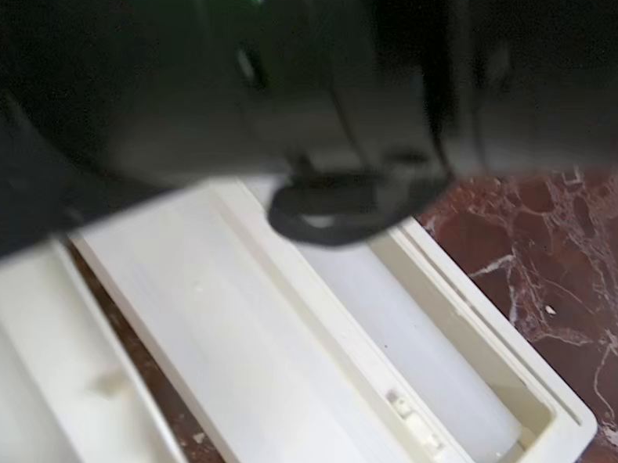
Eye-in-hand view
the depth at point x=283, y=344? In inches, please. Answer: 9.5 in.
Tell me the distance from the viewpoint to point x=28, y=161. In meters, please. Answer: It's 0.071 m away.
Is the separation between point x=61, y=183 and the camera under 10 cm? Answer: yes
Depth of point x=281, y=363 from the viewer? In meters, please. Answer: Its depth is about 0.236 m.
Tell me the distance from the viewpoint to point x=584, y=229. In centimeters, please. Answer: It's 46.1 cm away.
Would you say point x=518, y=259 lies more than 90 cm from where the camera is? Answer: no
